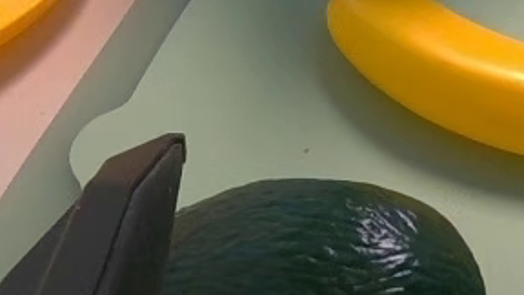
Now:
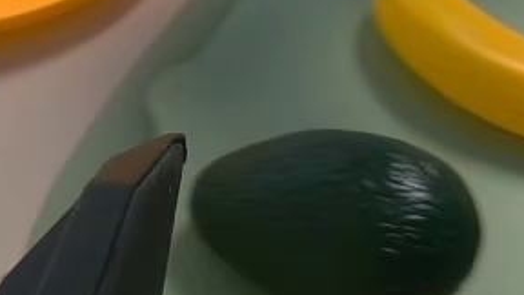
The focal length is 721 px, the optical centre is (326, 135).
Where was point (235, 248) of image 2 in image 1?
out of view
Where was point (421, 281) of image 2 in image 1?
out of view
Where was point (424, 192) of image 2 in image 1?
[405, 254]
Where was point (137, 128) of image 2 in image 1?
[60, 193]
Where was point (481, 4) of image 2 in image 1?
[451, 4]
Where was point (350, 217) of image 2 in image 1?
out of view
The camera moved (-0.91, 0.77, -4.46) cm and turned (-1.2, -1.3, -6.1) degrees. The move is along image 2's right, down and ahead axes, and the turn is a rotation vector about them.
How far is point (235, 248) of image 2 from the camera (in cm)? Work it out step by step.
Match in image 1: out of view, so can't triangulate
Depth by eye ≈ 20.7 cm
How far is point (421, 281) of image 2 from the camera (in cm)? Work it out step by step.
Match in image 1: out of view, so can't triangulate
Depth by eye ≈ 18.7 cm
